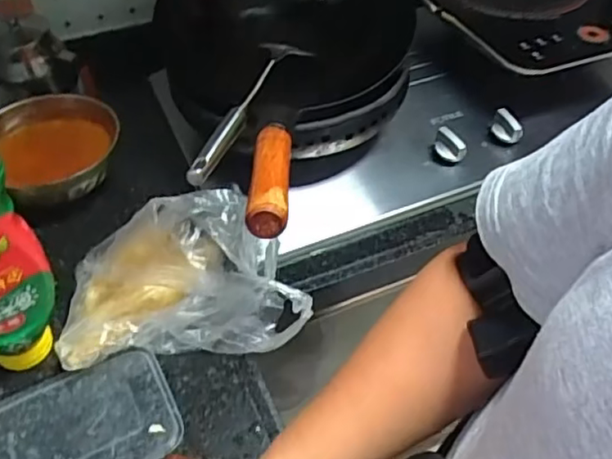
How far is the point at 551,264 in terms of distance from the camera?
31.8cm

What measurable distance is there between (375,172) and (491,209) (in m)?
0.406

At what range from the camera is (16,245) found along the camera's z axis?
0.500 meters

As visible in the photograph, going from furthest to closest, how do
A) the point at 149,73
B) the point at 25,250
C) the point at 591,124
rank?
the point at 149,73 → the point at 25,250 → the point at 591,124

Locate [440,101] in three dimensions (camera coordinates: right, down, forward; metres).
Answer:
(0.193, -0.185, 0.862)

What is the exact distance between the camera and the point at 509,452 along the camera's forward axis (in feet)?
0.847

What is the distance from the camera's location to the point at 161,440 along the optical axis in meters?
0.553

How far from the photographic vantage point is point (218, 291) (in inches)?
21.87

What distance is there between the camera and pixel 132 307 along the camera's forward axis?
596 mm

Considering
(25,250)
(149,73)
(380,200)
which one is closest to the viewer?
(25,250)

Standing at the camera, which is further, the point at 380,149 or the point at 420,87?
the point at 420,87

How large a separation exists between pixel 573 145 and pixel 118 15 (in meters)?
0.805

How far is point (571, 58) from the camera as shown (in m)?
0.761

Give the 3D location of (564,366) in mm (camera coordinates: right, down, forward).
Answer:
(97, 51, 233)

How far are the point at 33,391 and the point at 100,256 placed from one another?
137 mm

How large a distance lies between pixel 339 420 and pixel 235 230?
0.229 metres

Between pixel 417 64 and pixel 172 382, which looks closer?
pixel 172 382

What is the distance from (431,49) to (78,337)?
24.94 inches

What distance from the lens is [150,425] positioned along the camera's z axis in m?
0.560

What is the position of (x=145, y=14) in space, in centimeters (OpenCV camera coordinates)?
(-25.9, -34.7, 95.7)

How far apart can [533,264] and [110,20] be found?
0.792m

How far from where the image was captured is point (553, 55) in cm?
75.8

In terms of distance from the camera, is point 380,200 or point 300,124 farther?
point 380,200
